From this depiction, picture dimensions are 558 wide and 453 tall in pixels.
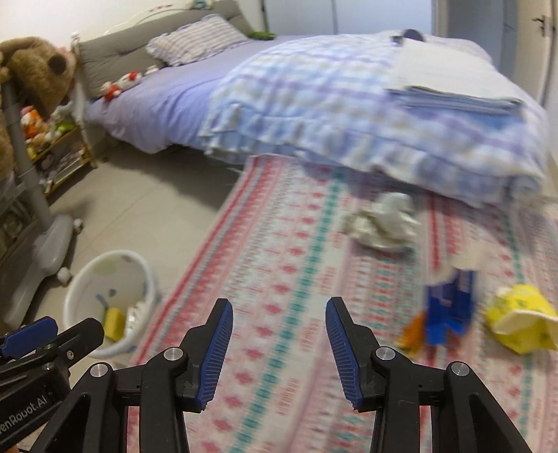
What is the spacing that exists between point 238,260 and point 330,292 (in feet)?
0.439

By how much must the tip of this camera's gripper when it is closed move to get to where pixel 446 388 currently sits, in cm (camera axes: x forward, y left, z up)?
(-7.9, -5.7, -1.7)

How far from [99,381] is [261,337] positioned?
21.7 centimetres

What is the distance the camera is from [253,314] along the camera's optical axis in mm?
270

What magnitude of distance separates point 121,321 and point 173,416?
0.469m

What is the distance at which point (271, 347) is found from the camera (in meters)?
0.239

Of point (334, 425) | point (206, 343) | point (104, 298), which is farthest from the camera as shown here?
point (104, 298)

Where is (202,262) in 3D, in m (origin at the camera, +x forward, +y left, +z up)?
(0.329, 0.107, -0.046)

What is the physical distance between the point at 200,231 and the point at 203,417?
27.31 inches

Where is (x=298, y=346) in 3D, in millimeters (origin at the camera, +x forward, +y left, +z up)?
(238, -25, -128)

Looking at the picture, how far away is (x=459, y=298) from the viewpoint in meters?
0.175

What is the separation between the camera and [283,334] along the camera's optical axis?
0.819 ft

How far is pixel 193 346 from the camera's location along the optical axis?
0.250 feet

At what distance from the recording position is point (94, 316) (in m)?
0.335

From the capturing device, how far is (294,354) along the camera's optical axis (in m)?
0.232

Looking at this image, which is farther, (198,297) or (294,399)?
(198,297)

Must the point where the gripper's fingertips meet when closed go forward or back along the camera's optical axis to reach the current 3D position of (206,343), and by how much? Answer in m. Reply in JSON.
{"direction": "back", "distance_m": 0.051}

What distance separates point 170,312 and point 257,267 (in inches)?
5.30

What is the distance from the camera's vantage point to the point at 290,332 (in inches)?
9.83

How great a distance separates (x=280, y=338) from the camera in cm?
24.6

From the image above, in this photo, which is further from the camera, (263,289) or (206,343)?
(263,289)

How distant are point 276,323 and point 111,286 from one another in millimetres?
374

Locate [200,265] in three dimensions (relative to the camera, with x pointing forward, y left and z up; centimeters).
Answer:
(32.5, 10.8, -4.9)

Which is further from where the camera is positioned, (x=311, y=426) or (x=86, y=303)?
(x=86, y=303)

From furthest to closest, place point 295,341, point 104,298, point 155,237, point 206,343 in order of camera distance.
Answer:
point 155,237, point 104,298, point 295,341, point 206,343

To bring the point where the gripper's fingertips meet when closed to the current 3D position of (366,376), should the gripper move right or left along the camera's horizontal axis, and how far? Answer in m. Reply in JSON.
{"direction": "right", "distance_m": 0.029}

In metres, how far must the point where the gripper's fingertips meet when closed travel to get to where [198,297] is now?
0.197
